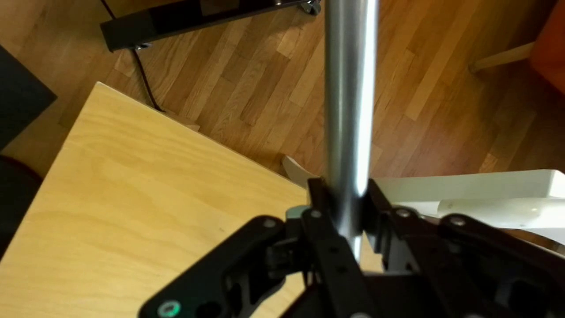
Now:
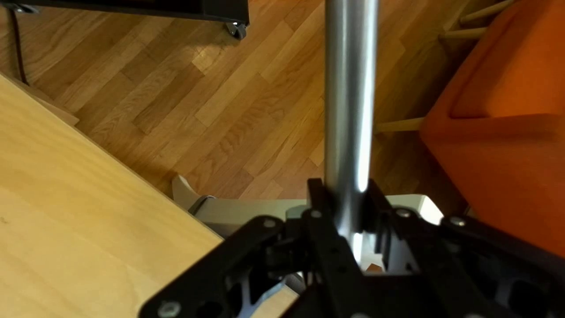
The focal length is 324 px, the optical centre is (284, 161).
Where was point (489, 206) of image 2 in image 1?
out of view
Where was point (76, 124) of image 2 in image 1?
[198, 130]
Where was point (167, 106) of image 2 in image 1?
[264, 97]
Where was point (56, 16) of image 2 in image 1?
[164, 43]
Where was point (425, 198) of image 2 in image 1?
[555, 170]
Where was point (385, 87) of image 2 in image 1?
[478, 18]
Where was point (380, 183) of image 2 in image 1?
[487, 123]
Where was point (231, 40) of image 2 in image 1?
[307, 18]
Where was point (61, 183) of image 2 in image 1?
[248, 196]
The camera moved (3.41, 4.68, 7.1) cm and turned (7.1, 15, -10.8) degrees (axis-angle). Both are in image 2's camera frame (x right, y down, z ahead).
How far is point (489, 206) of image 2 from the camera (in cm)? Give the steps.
Same point in image 1: out of view, so can't triangulate
Depth by eye: about 114.0 cm
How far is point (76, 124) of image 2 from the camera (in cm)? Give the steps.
Same point in image 1: (198, 130)
Lens distortion: small
Without the rotation = (198, 130) rotated by (-7.1, -15, 10.8) degrees = (104, 143)
Disparity in x = 104 - 76 = 28 px
Pixels from centre = 104 - 284 = -180 px
Depth = (focal length * move right - pixels from centre * move ahead) / disparity = (324 * 3.41 - (-180) * 7.1) / 28 = (1104.84 - (-1278)) / 28 = 2382.84 / 28 = 85.1 cm
